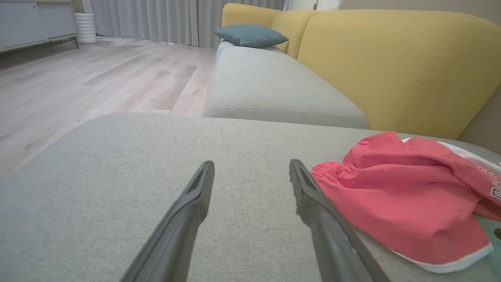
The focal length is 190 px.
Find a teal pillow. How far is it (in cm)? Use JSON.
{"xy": [247, 35], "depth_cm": 147.9}
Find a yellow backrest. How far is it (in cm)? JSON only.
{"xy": [411, 61], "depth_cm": 55.0}
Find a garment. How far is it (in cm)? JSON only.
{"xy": [406, 189], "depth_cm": 21.8}
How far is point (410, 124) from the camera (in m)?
0.599
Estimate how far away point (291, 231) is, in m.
0.202
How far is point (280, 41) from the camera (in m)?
1.611
